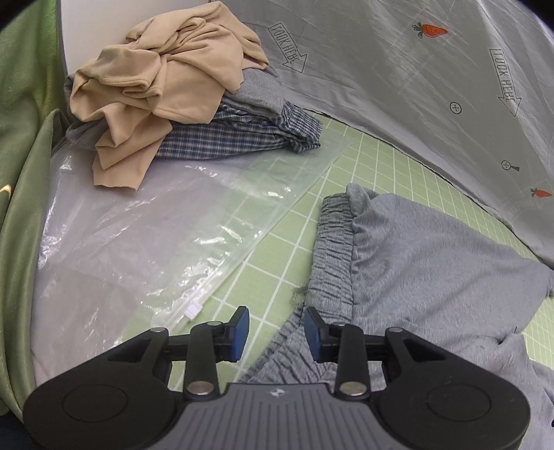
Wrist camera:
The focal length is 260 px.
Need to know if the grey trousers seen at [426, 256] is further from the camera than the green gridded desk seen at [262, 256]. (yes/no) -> Yes
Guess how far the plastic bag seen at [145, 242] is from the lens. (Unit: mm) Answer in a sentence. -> The camera is 233 mm from the plastic bag seen at [145, 242].
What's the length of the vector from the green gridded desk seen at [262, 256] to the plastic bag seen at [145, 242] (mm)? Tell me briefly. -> Estimated: 119 mm.
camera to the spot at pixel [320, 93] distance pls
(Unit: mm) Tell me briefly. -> Roughly 509 mm.
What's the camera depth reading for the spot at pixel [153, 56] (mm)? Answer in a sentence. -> I'd say 207 mm.
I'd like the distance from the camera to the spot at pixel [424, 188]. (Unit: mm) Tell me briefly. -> 434 mm, roughly.
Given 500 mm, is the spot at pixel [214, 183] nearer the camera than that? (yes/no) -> Yes
